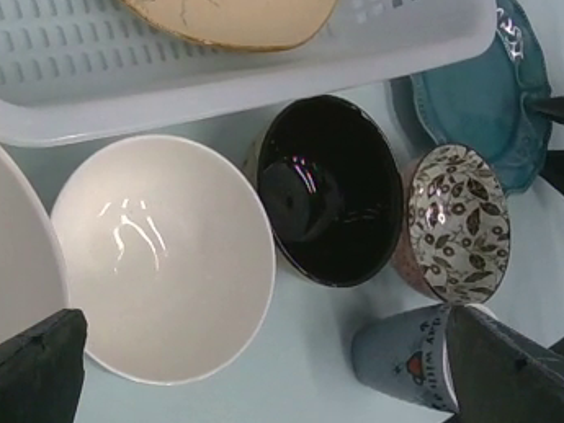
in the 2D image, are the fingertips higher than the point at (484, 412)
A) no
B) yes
B
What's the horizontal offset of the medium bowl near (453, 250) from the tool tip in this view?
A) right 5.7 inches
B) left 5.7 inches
A
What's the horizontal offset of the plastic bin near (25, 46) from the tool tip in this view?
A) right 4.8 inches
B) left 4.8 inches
B
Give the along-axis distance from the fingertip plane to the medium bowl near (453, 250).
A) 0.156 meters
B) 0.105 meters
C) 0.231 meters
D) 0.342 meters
C
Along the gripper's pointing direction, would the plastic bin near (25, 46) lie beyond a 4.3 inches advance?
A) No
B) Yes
B
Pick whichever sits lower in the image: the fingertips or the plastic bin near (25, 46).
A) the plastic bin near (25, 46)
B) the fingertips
B
